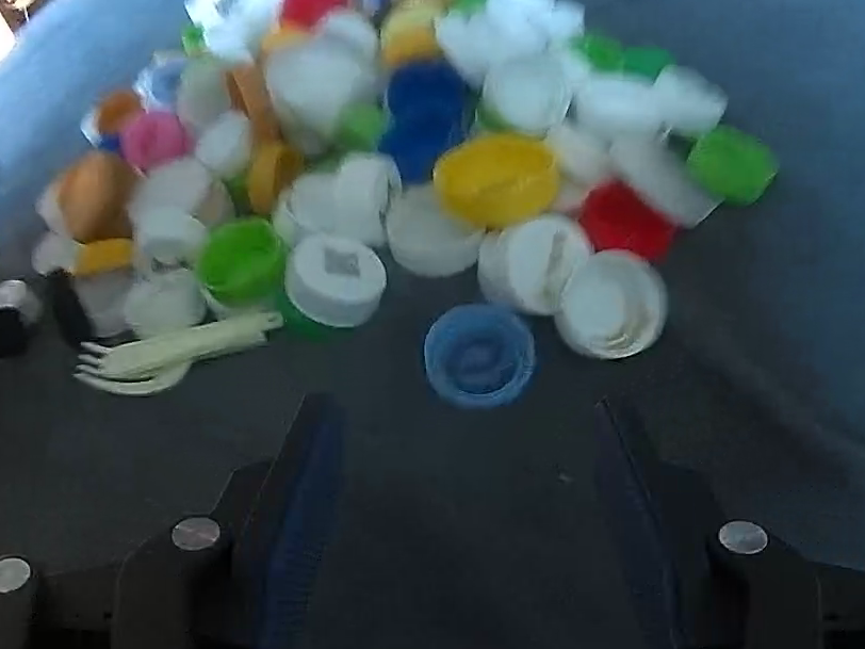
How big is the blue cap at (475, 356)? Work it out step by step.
Physical span ≈ 3.1 cm
Edges: (423, 359), (536, 353)
Span in the image = √((536 - 423)² + (359 - 353)²) = 113 px
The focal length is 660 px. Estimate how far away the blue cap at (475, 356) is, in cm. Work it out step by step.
Depth = focal length × physical span / span in the image = 660 × 3.1 / 113 = 18.1 cm
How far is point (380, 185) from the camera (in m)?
0.205
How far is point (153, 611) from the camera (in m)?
0.060
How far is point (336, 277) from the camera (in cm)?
19.0
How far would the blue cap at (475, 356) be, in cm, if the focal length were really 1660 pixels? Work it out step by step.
Depth = focal length × physical span / span in the image = 1660 × 3.1 / 113 = 45.5 cm
